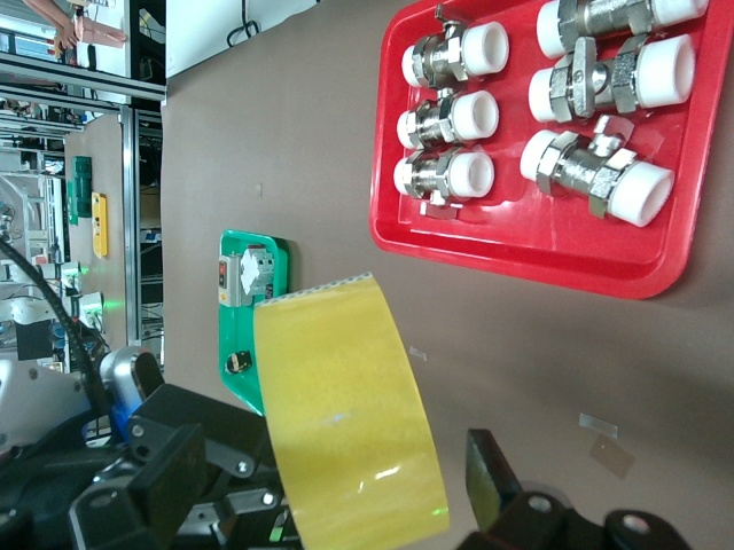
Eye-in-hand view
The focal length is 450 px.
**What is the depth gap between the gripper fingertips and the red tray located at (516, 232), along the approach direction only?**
0.255 meters

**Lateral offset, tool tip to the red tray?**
Right 0.149 meters

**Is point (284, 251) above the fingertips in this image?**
Yes

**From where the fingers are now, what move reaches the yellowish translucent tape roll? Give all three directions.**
Right 0.003 meters, up 0.008 meters, back 0.005 meters

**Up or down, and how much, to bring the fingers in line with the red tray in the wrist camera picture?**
Up 0.072 meters

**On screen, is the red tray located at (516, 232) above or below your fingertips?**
Above

